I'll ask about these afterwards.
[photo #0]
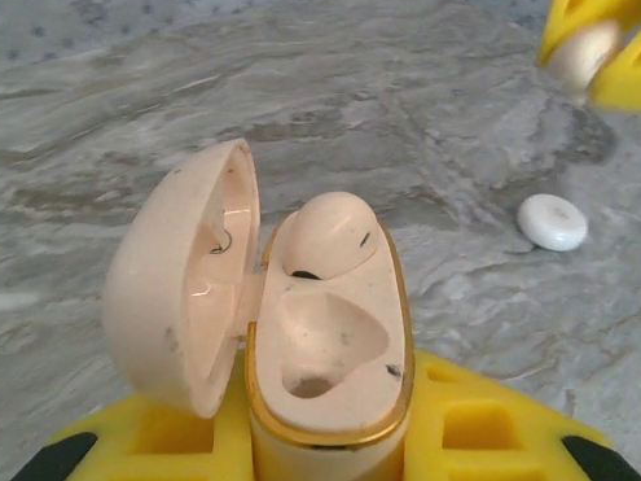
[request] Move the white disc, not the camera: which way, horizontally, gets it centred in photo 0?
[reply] left
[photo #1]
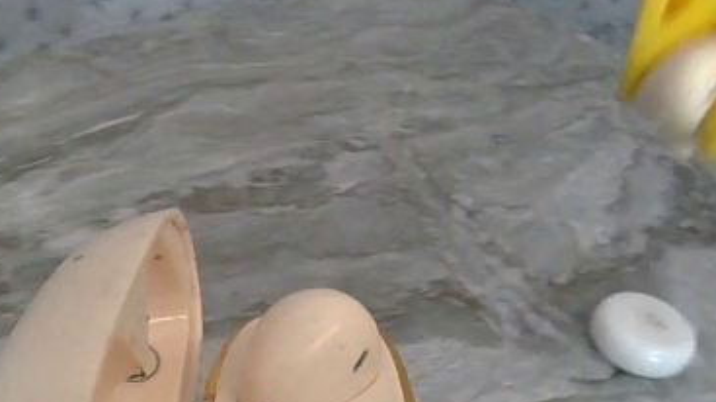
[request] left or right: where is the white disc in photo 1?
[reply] right
